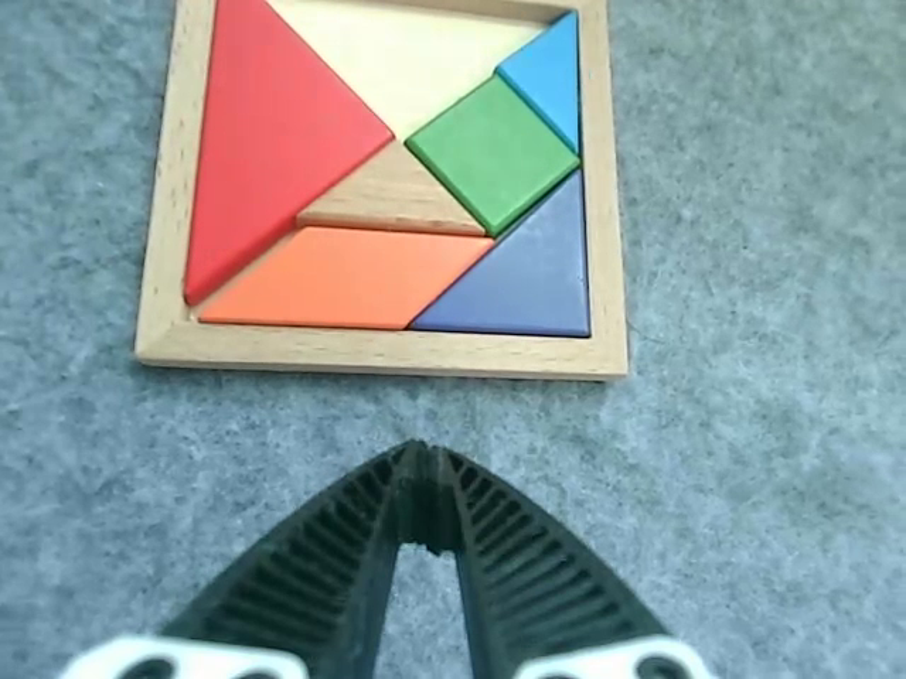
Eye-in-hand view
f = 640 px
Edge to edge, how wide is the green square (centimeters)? ~3.5cm
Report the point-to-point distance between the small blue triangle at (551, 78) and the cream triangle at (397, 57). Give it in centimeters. ~4.5cm
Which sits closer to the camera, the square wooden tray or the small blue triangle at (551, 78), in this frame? The square wooden tray
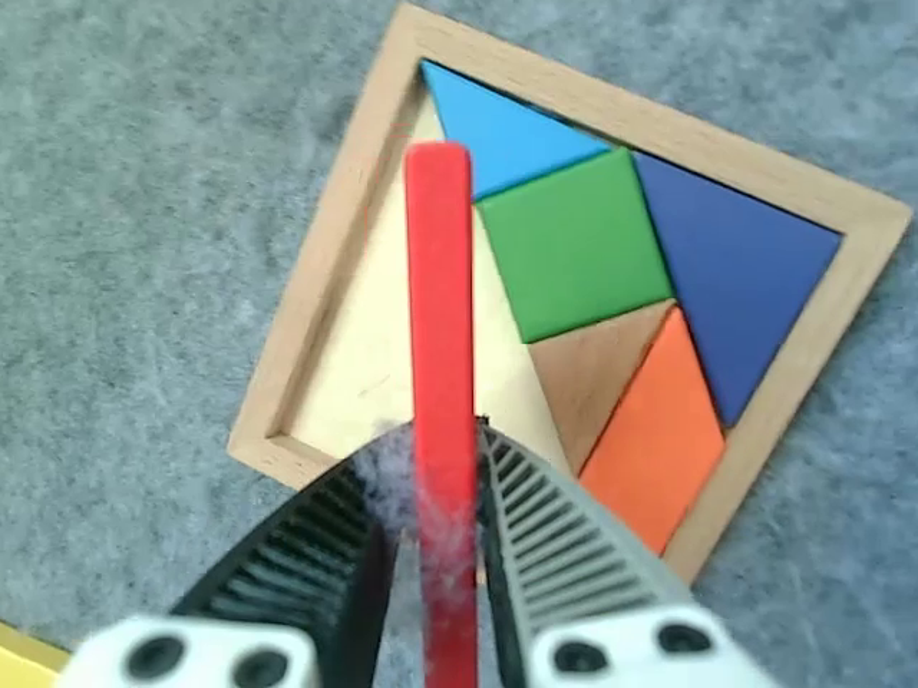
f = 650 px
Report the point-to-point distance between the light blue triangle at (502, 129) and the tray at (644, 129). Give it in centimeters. ~2.9cm
